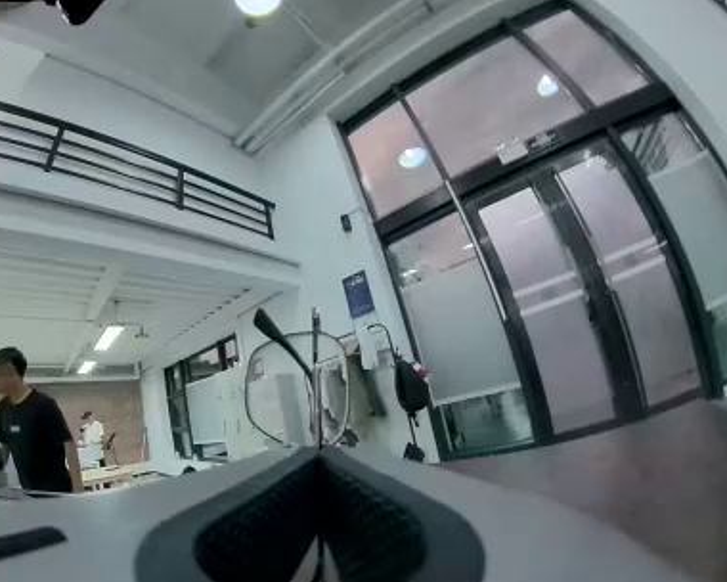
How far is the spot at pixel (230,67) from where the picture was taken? About 328.4 cm from the camera.
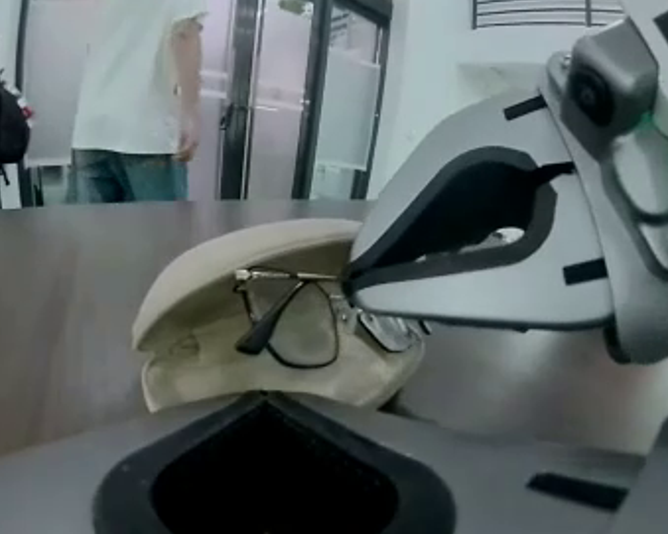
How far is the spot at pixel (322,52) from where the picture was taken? About 239.3 cm from the camera.
